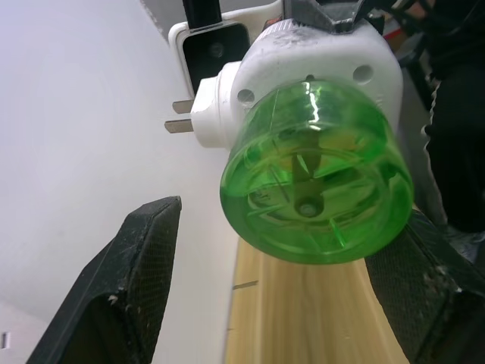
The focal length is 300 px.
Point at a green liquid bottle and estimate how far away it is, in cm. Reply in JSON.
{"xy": [317, 185], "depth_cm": 6.6}
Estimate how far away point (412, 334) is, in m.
0.066
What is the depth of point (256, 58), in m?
0.087
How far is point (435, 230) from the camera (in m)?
0.068
